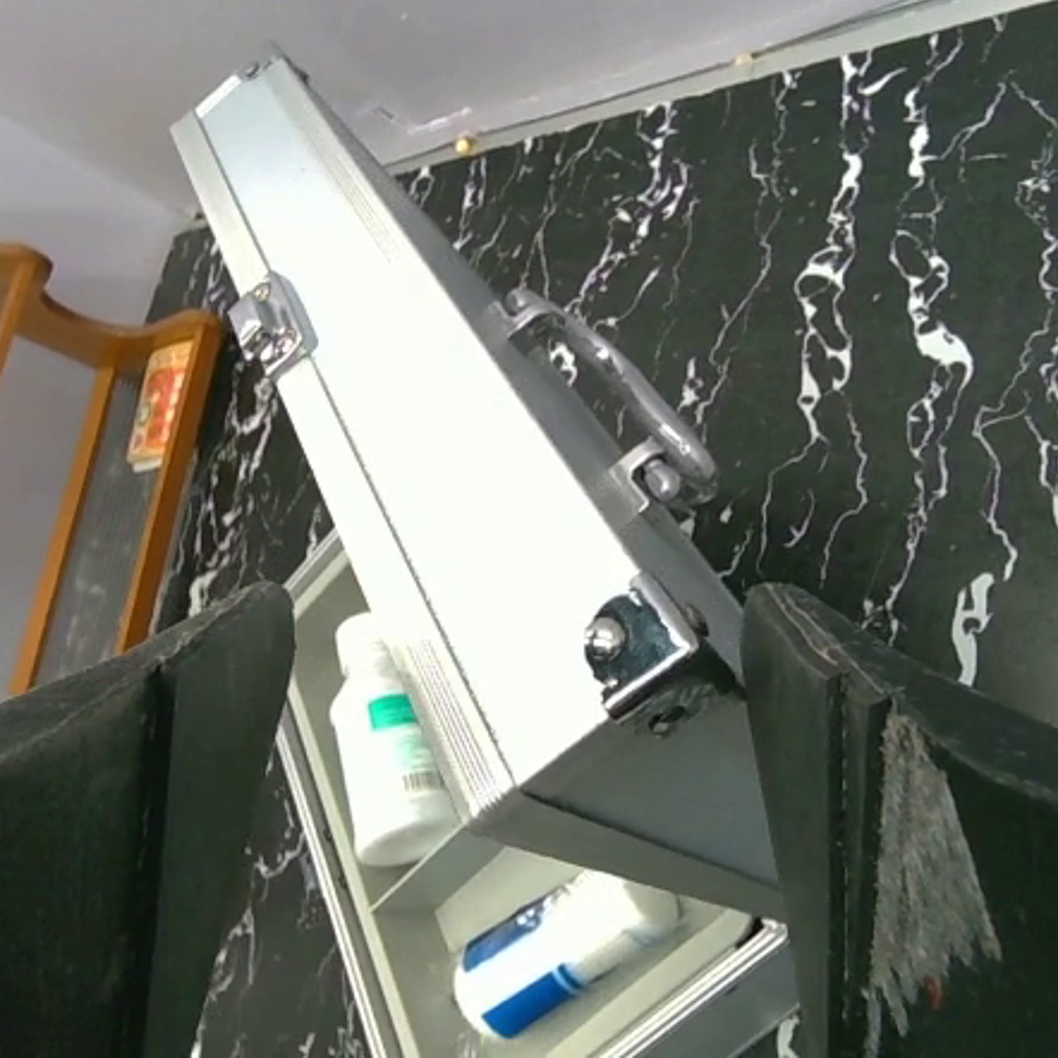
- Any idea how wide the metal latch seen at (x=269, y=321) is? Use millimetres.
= 15
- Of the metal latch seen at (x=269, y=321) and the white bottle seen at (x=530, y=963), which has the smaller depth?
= metal latch
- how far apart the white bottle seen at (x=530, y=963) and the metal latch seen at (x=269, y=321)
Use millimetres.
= 227
